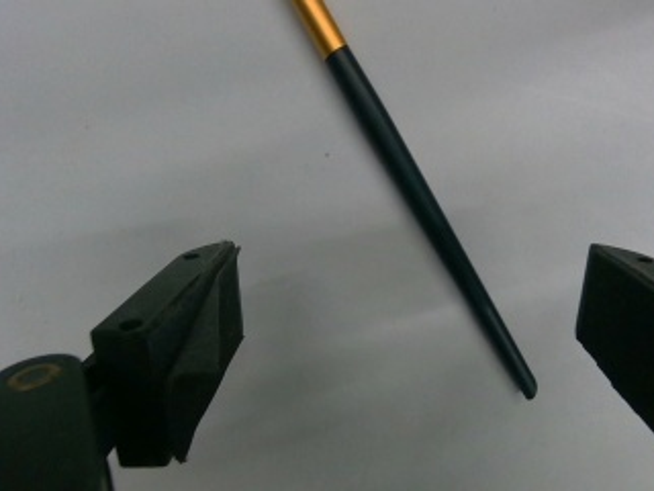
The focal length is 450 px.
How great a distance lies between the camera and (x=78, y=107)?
0.386ft

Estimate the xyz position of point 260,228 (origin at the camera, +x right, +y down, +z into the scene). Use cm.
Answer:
(-1.7, -0.5, 11.9)

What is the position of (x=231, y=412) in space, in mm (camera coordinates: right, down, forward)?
(-25, 44, 119)

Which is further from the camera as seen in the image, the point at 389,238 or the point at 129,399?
the point at 389,238

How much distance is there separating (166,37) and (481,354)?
0.120 metres

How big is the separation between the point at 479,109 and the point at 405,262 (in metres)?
0.048

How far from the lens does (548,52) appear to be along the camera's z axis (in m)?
0.122

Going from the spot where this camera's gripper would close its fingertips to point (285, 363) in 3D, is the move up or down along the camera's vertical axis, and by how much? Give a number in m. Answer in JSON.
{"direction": "down", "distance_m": 0.024}

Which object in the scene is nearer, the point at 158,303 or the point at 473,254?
the point at 158,303

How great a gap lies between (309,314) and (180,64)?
7.3 cm

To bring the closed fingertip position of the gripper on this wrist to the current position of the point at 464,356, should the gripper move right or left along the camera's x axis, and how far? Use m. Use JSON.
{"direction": "right", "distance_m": 0.019}

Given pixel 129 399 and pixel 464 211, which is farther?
pixel 464 211

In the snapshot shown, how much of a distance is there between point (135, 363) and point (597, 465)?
0.130 m

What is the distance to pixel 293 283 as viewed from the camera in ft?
0.392

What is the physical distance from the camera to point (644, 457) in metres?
0.123

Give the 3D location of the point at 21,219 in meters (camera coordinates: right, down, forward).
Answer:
(-0.076, -0.006, 0.117)

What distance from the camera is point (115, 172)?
0.118m

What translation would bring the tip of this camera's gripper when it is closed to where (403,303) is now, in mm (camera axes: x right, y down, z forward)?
(1, 8, 8)

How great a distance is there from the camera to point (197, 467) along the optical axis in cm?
11.9

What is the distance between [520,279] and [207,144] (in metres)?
0.093

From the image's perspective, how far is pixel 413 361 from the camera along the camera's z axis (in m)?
0.121

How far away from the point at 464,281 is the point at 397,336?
2.4 cm

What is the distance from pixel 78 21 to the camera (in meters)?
0.117

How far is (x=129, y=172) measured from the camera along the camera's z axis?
4.65 inches

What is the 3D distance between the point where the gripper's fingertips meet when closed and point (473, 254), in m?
0.024
